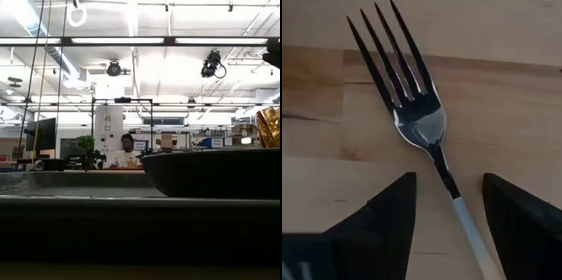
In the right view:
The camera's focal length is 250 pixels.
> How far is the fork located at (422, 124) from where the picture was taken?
Around 106 millimetres
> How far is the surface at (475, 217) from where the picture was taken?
Around 117 millimetres
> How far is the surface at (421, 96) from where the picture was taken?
Around 105 millimetres
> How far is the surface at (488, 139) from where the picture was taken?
Around 111 millimetres
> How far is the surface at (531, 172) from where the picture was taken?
Around 114 millimetres
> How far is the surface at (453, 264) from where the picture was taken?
Around 124 millimetres
